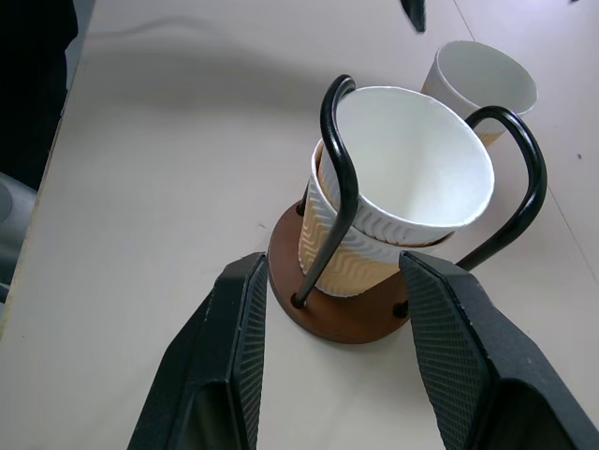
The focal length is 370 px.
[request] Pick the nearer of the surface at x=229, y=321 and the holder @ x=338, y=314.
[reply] In this photo, of the surface at x=229, y=321 and the holder @ x=338, y=314, the one closer to the camera is the surface at x=229, y=321.
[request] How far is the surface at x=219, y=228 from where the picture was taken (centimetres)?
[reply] The surface at x=219, y=228 lies at roughly 24.3 cm from the camera.
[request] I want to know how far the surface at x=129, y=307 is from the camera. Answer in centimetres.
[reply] The distance between the lens and the surface at x=129, y=307 is 20.9 cm.
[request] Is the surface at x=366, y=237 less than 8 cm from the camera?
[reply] nope
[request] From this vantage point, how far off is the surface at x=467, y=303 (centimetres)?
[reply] In camera coordinates, the surface at x=467, y=303 has a depth of 6.9 cm.
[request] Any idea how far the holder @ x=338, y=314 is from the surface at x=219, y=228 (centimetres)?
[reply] From the holder @ x=338, y=314 to the surface at x=219, y=228 it is 9.4 cm.
